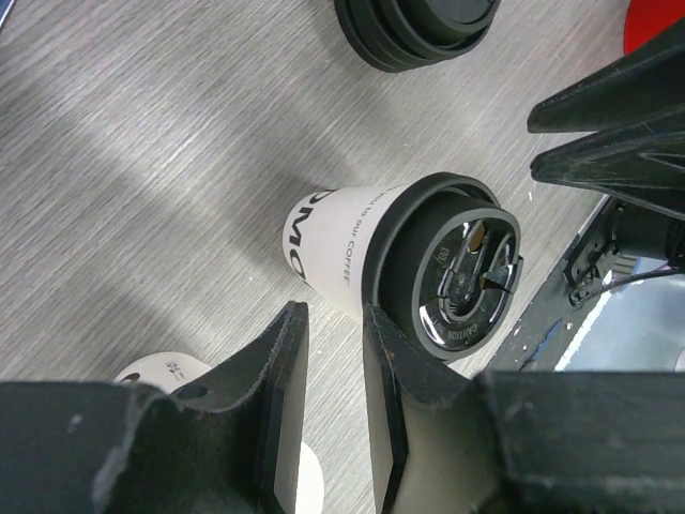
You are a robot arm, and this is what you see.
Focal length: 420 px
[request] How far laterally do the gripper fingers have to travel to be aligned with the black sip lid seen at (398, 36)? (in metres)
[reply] right: 0.036
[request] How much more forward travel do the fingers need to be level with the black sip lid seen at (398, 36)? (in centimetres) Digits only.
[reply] 16.9
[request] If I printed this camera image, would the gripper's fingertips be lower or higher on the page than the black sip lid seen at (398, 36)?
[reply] lower
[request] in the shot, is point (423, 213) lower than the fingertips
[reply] no
